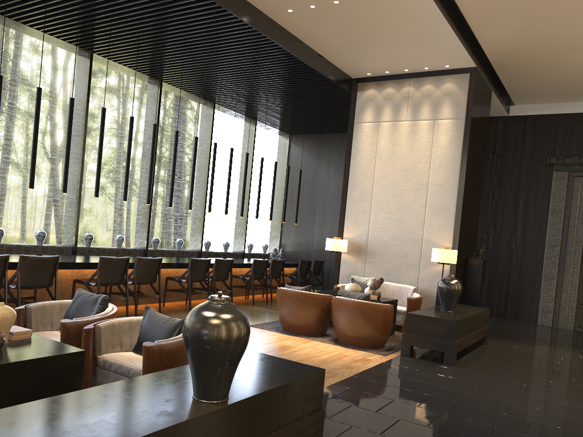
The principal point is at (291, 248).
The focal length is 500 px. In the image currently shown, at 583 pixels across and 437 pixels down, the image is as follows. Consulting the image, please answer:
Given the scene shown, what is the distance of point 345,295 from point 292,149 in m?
7.63

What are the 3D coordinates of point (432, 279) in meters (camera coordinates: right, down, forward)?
(2.27, 0.50, 8.10)

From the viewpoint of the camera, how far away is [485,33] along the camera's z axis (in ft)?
23.3

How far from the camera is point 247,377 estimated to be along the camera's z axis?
271 cm

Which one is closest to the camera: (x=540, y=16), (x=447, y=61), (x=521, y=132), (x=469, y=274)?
(x=540, y=16)

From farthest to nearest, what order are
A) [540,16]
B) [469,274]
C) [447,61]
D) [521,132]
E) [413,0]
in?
[521,132]
[469,274]
[447,61]
[540,16]
[413,0]

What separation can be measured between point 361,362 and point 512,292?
19.8ft

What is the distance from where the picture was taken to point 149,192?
25.8ft

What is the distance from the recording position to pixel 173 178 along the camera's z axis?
27.1ft

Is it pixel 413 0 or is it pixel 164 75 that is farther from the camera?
pixel 164 75

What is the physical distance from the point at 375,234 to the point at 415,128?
187 centimetres

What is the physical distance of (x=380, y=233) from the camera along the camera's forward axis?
860 cm

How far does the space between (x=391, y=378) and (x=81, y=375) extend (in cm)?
302

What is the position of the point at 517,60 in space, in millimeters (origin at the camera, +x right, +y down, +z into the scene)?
(3562, -2966, 7933)

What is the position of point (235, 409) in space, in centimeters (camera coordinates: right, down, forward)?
(-25, 74, 231)

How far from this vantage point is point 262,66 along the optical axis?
7.98 metres

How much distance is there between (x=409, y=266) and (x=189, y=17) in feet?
16.3

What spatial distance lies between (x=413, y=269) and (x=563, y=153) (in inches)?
168

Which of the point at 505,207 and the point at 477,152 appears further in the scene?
the point at 505,207

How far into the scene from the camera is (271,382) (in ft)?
8.76

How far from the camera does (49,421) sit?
1.89 metres

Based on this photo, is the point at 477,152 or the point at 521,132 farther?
the point at 521,132

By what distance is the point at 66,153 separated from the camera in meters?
6.64
